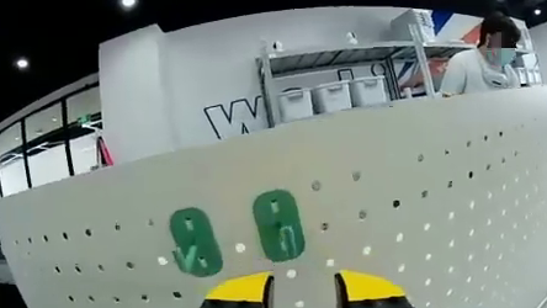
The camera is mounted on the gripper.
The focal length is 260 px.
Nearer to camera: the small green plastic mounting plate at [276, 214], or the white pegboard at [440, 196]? The small green plastic mounting plate.
